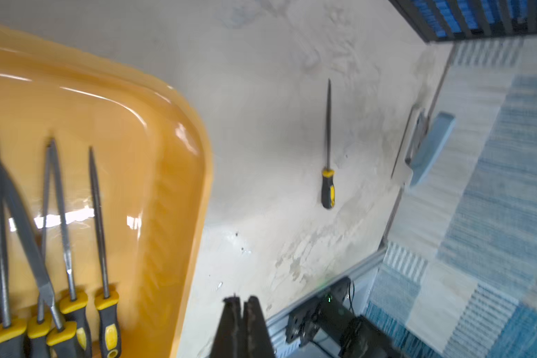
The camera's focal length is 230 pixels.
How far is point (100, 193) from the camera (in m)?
0.167
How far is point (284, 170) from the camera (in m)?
0.283
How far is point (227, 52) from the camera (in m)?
0.195
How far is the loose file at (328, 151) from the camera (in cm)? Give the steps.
Actual span ~ 17.0 cm
Endpoints: (328, 80), (328, 209)
Span in the image = 209 - 80 = 129 px
Depth = focal length * actual span / span in the image = 230 * 17.0 / 129 = 30.3 cm
